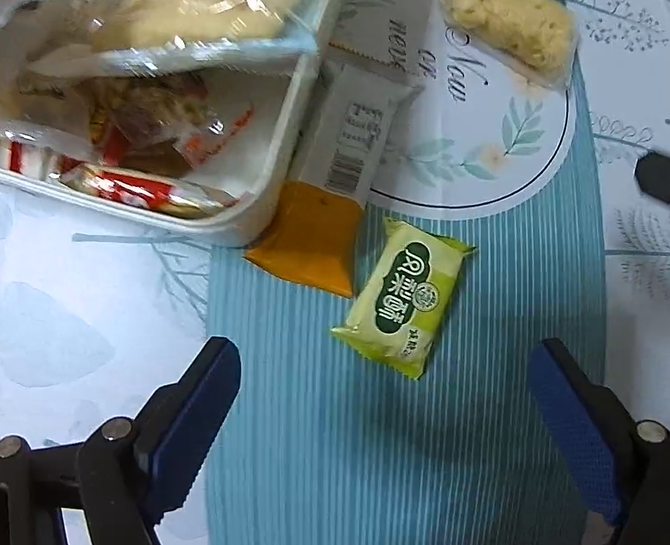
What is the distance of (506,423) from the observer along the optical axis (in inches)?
8.31

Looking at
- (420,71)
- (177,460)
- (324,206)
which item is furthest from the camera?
(420,71)

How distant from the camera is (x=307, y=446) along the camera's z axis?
20.2 centimetres

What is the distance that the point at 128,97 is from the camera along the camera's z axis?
167 mm

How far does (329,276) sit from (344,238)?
0.77 inches

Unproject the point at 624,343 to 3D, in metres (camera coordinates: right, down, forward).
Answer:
(0.182, 0.050, 0.222)

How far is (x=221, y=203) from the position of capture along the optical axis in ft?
0.476

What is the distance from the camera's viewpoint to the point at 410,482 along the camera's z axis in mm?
204

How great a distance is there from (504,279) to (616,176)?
117 mm

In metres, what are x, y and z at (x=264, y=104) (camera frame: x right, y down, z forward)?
(-0.038, -0.086, 0.204)

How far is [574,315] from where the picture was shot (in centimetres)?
22.1

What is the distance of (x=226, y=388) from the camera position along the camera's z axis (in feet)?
0.359

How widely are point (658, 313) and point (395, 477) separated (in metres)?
0.205

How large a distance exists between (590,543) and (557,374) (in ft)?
0.737

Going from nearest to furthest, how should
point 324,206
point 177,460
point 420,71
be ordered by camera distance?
point 177,460 → point 324,206 → point 420,71

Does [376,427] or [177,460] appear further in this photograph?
[376,427]

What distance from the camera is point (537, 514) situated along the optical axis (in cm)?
20.6

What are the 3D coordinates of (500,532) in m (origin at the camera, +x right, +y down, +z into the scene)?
(0.092, 0.158, 0.203)

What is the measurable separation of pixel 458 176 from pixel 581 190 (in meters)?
0.087

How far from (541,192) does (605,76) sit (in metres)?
0.125

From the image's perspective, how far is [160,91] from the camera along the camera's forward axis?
6.69 inches
